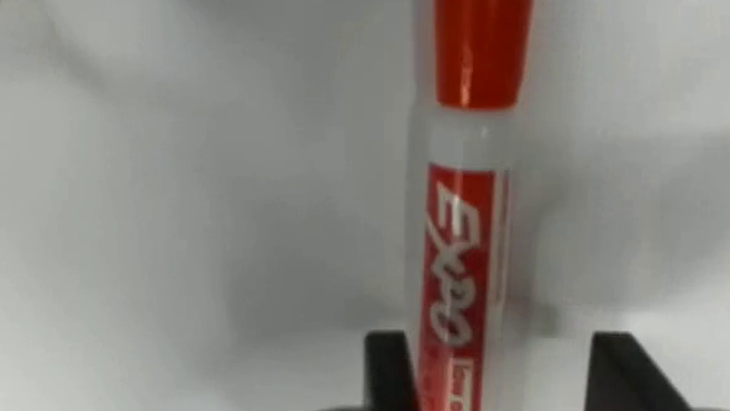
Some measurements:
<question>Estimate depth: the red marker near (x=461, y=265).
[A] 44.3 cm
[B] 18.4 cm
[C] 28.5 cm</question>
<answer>[B]</answer>
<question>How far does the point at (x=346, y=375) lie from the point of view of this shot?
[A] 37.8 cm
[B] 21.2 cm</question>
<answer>[B]</answer>
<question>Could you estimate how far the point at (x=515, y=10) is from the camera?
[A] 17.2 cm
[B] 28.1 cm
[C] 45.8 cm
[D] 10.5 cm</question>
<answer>[A]</answer>
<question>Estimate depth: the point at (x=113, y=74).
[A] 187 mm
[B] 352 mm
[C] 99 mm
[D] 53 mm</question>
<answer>[A]</answer>
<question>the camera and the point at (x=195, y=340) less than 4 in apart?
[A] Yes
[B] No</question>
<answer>[B]</answer>
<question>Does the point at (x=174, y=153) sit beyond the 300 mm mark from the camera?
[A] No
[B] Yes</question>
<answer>[A]</answer>
